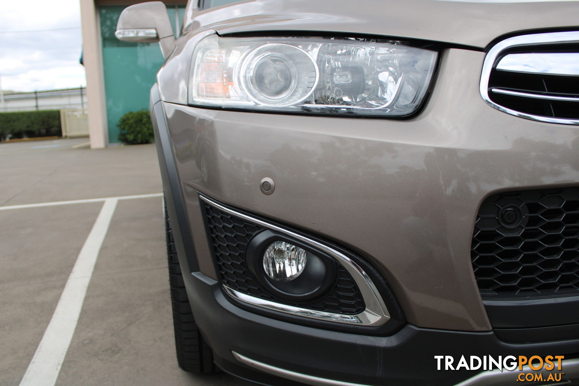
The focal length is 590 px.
(1) Farther one, the black wheel arch trim at (x=172, y=186) or the front tire at (x=184, y=316)?
Solution: front tire
(2) Give me a length estimate for the chrome fog light surround at (x=352, y=267). In mm, please. Number only.
Solution: 391
(3) Distance between the front tire at (x=184, y=316) and the black wheel arch trim at (x=172, y=186) please
In mm, please. Number only.
Solution: 361
(4) How much length does the honeycomb mesh grille at (x=241, y=279) have, in mm? Number only.
Solution: 323
